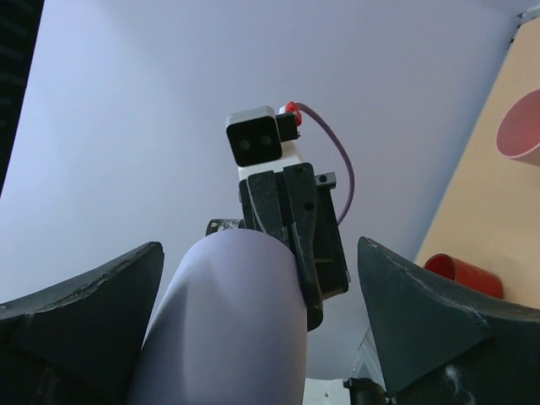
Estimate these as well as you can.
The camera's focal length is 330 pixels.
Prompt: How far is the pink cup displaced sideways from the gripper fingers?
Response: Right by 12.8 in.

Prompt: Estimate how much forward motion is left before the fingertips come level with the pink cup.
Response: About 10.2 in.

